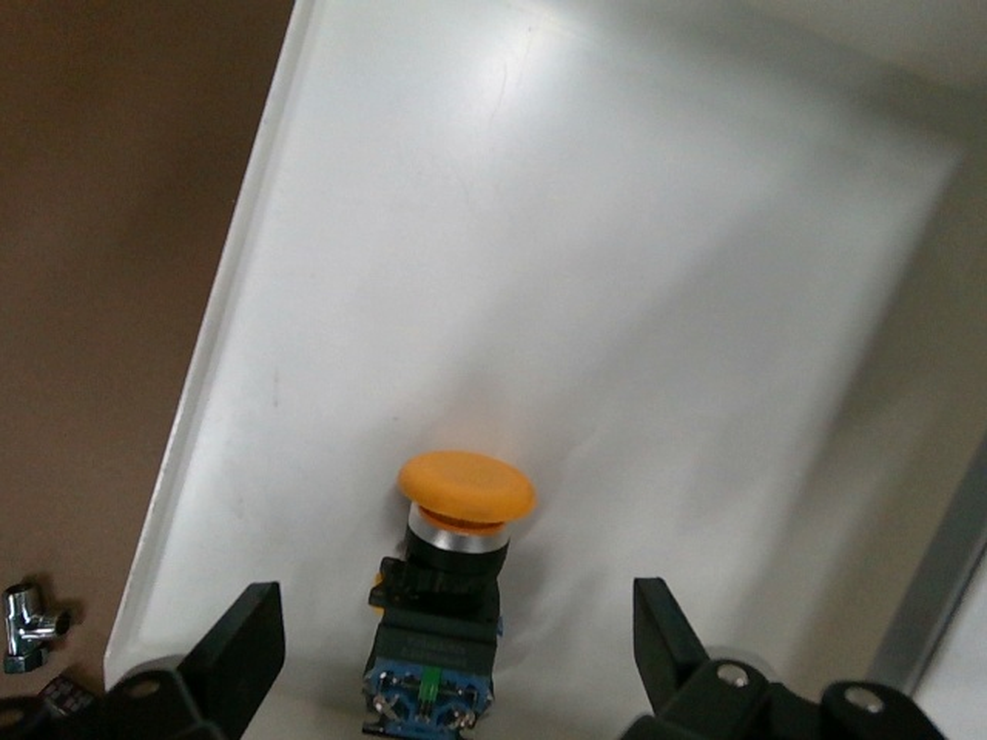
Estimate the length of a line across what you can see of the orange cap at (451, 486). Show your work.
True size ~ 3.8 cm
Opposite edges: (398, 481), (536, 495)
Size in the image = sqrt((536 - 398)**2 + (495 - 481)**2) = 139 px
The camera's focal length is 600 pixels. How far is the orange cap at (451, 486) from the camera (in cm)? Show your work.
Depth = focal length * true size / size in the image = 600 * 3.8 / 139 = 16.4 cm
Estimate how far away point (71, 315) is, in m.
0.390
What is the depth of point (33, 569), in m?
0.423
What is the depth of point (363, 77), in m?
0.166
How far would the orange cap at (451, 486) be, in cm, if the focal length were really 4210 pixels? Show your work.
Depth = focal length * true size / size in the image = 4210 * 3.8 / 139 = 115.1 cm
